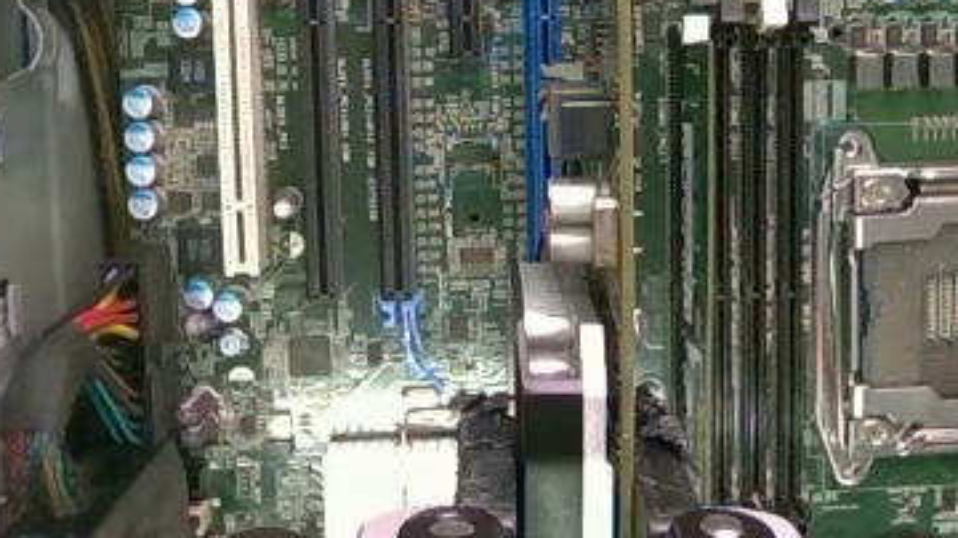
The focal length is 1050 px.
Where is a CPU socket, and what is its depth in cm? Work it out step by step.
Position in the image: (940, 259)
Opposite edges: (943, 165), (947, 450)
Size in pixels = √((947 - 943)² + (450 - 165)²) = 285 px
Real size ≈ 8.3 cm
Depth = focal length × real size / size in pixels = 1050 × 8.3 / 285 = 30.6 cm
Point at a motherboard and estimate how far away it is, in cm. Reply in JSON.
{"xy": [940, 65], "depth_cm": 28.9}
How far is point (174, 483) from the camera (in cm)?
26.5
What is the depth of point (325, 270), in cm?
29.1
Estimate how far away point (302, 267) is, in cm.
29.2
